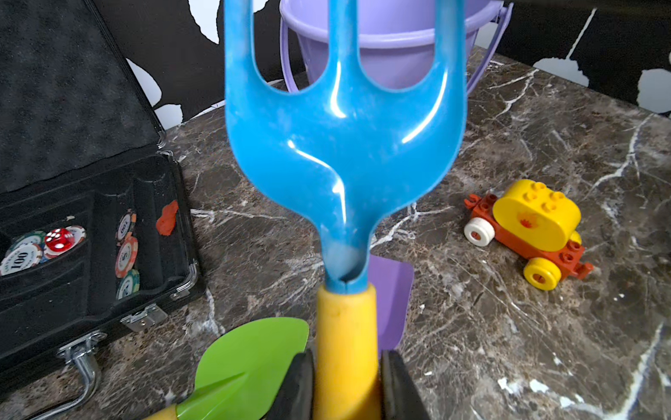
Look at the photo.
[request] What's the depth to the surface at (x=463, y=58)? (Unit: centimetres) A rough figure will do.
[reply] 8 cm
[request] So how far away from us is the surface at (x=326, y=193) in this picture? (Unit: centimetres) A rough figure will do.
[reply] 8 cm
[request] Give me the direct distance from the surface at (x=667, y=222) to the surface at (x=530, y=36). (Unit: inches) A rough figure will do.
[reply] 17 in
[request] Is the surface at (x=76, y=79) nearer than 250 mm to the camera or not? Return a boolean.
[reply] false
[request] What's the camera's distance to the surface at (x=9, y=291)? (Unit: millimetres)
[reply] 307 mm
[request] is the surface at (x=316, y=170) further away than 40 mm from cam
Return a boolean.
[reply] true
